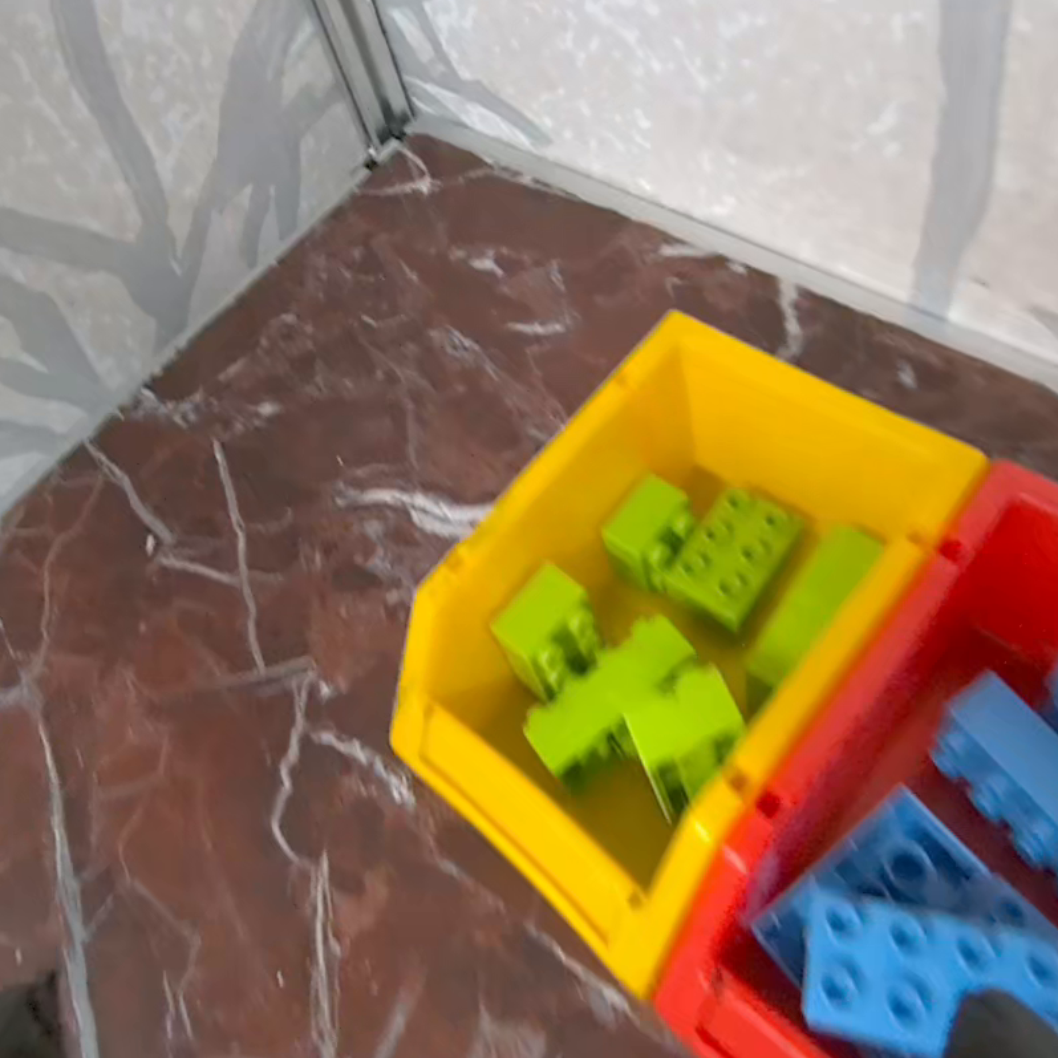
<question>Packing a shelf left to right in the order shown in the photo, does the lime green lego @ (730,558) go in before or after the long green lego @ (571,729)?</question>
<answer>After.</answer>
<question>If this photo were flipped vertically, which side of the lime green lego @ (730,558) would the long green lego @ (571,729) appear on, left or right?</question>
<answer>Left.</answer>
